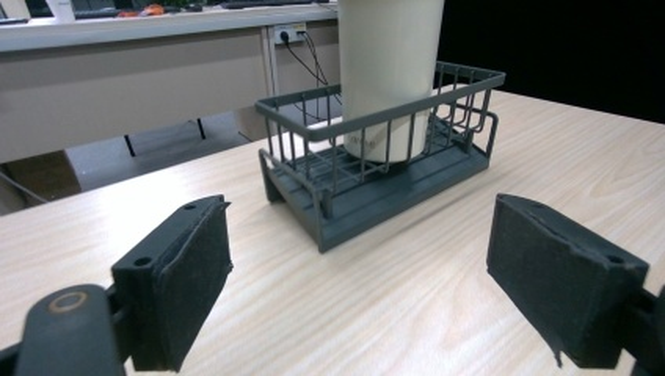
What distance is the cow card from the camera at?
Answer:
I don't see the cow card anywhere in the frame.
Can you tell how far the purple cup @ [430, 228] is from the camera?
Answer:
The camera can't see the purple cup from here.
What's the camera depth reading for the basket @ [369, 118]?
Answer:
Maybe 10.1 in.
Locate a tumbler with one point.
Answer:
[388, 71]
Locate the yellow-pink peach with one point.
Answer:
I'd need a view that shows the yellow-pink peach, and this one doesn't.
